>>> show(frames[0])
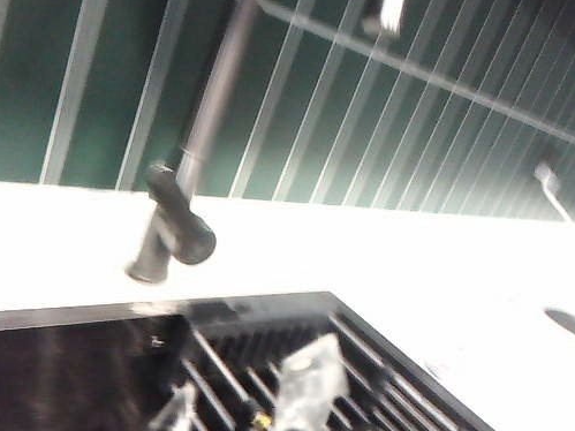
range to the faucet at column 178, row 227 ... 444 millimeters
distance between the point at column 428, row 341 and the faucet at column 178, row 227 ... 366 millimeters
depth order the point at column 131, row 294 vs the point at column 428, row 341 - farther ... the point at column 428, row 341
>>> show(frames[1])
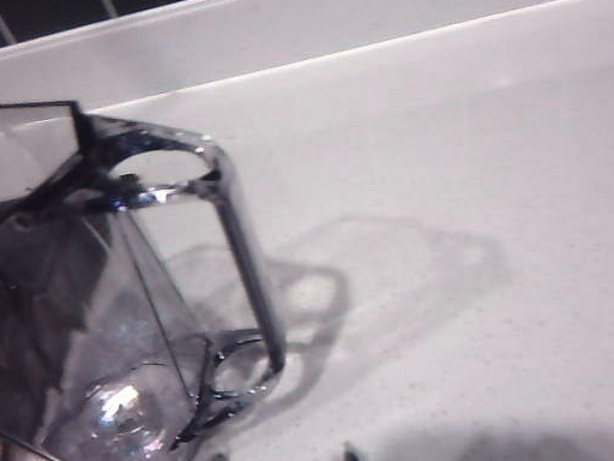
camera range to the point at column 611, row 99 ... 270 millimeters
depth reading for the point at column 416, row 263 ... 216 millimeters
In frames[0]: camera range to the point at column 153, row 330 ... 480 millimeters
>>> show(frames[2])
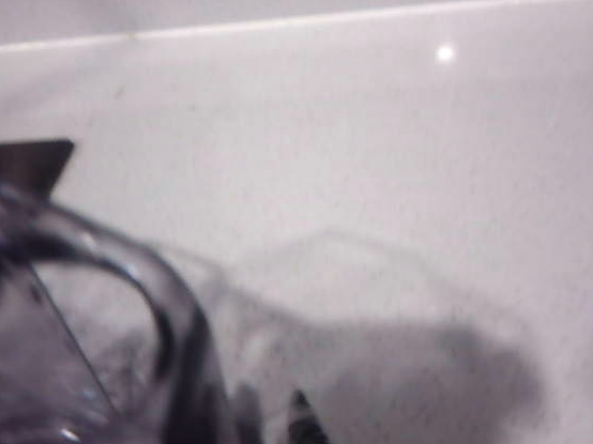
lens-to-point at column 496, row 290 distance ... 158 millimeters
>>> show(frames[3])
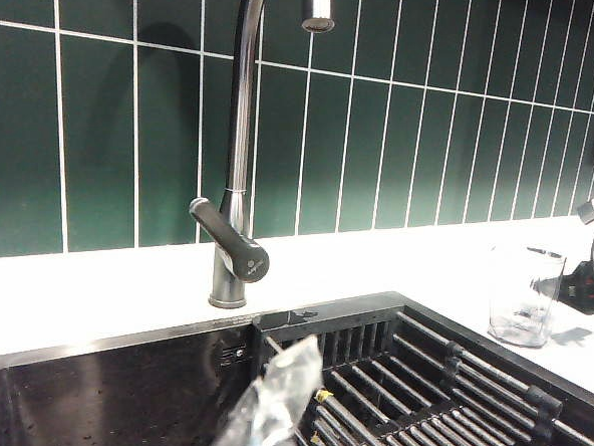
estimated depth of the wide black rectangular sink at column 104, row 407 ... 437 millimeters
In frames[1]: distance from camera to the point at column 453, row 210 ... 235 millimeters
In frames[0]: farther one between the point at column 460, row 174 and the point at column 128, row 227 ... the point at column 460, row 174
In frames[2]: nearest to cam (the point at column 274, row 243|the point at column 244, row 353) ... the point at column 244, row 353
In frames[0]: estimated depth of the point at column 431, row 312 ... 736 millimeters
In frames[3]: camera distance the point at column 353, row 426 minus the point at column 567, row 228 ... -680 millimeters
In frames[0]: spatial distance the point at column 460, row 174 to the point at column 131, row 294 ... 730 millimeters
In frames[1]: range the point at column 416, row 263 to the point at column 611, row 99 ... 145 millimeters
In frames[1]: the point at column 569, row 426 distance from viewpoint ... 149 millimeters
